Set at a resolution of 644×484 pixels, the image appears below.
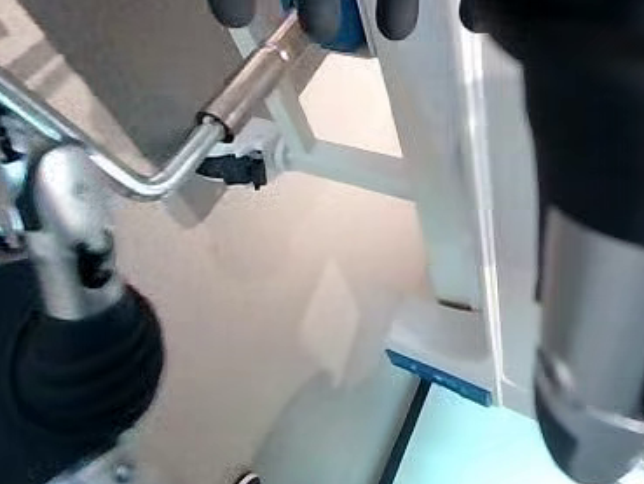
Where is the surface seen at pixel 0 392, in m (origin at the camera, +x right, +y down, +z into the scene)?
(-0.081, 0.038, 0.149)

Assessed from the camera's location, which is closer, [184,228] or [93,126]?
[93,126]

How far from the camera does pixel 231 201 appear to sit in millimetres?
774

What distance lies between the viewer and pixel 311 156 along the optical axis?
653 millimetres

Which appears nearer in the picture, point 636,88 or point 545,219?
point 636,88

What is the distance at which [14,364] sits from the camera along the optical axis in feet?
0.490

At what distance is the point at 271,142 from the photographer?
0.635 meters

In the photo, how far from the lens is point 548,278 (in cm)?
8.1

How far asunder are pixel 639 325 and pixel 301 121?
58.4cm

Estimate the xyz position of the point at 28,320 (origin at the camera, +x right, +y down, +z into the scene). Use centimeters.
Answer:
(-7.5, 2.0, 15.0)

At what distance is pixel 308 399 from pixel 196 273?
0.450 metres

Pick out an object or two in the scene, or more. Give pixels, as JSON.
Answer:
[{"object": "metal crank rod", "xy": [164, 182]}]

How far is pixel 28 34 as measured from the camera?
0.501 meters

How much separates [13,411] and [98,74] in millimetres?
485

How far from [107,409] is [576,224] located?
0.132 meters

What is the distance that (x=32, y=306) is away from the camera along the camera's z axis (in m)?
0.153

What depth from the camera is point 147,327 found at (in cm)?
16.2
